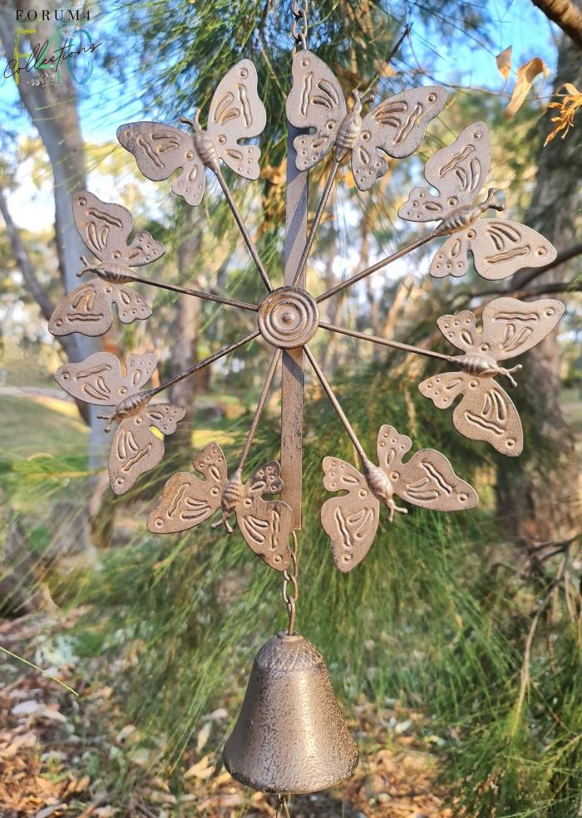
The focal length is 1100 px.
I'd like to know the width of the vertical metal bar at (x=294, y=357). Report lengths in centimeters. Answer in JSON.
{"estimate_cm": 1.0}
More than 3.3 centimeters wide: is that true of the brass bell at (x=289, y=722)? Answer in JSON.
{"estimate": true}
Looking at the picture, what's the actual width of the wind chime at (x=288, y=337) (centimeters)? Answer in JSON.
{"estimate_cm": 28.2}
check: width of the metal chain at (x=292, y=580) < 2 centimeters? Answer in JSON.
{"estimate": true}
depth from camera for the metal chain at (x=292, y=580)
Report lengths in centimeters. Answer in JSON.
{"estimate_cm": 67.4}
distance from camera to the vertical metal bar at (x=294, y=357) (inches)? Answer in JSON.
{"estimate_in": 26.0}
